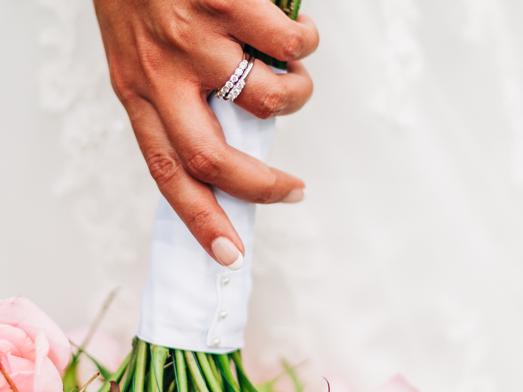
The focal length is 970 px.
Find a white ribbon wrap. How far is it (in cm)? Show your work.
Position in the image: (192, 271)
Edges: (180, 347), (245, 111)
Apparent size = sqrt((245 - 180)^2 + (347 - 111)^2) = 245 px
True size ≈ 11.2 cm
Depth = focal length * true size / apparent size = 970 * 11.2 / 245 = 44.3 cm
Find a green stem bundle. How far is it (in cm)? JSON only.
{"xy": [218, 389], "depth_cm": 42.1}
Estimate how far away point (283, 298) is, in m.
0.543
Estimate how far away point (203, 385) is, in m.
0.419
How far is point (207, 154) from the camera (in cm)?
42.9
